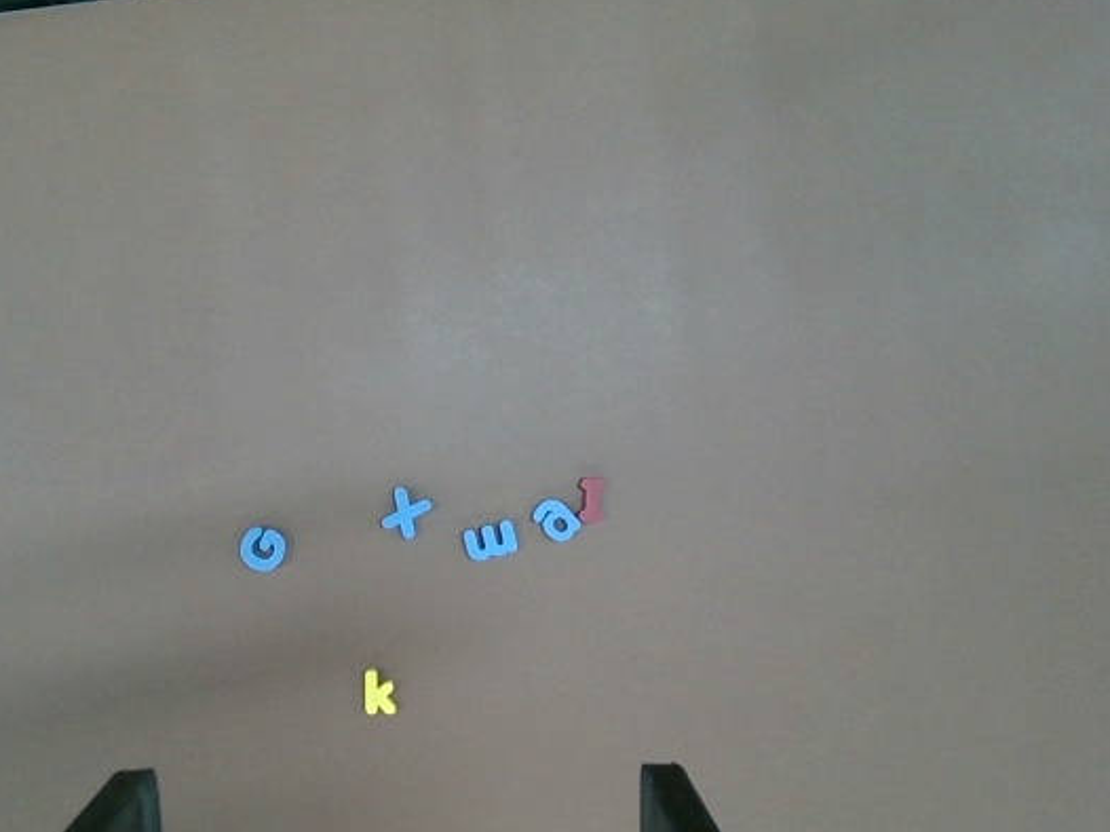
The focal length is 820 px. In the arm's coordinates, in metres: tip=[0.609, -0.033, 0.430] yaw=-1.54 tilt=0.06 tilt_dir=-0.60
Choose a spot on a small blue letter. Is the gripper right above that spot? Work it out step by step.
Small blue letter: pixel (262, 545)
Where the gripper would land: (416, 520)
Offset right in the image: about -0.112 m
Offset up in the image: about -0.016 m
Image right, in the arm's axes = (cos(yaw), sin(yaw)) = (cos(-1.54), sin(-1.54)) = (0.031, -1.000)
Image up, in the arm's axes = (-sin(yaw), cos(yaw)) = (1.000, 0.031)
Move = offset right * image right + offset up * image up = -0.112 * (0.031, -1.000) + (-0.016) * (1.000, 0.031) = (-0.019, 0.112) m
Goal = tip + move = (0.609, -0.033) + (-0.019, 0.112) = (0.590, 0.079) m
Distance to move = sqrt((-0.019)^2 + 0.112^2) = 0.114 m
Lined up (within 0.02 m)? 0.114 >= 0.02, so no
